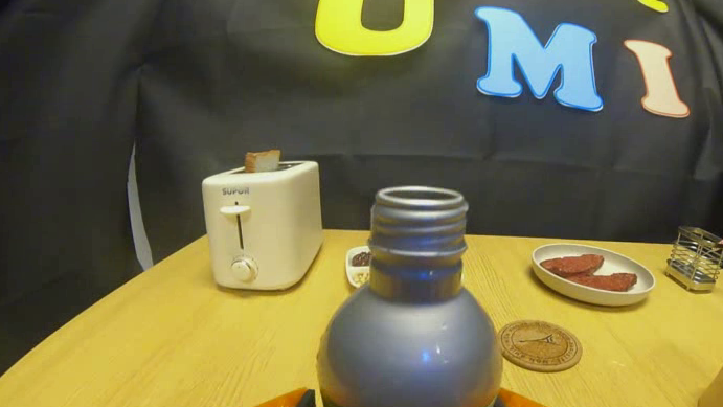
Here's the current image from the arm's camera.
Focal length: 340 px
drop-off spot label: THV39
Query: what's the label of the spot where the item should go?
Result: THV39
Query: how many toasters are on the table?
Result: there is one toaster on the table.
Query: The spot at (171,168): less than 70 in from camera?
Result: yes
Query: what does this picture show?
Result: a wooden table in front of a black backdrop with colorful letters, holding a toaster with bread in it, a grey bottle-like object up close, a plate of reddish food, a round coaster and a metal rack.
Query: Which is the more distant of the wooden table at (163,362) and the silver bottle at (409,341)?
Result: the wooden table
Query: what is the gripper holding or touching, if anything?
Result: a grey bottle-like object with a threaded neck
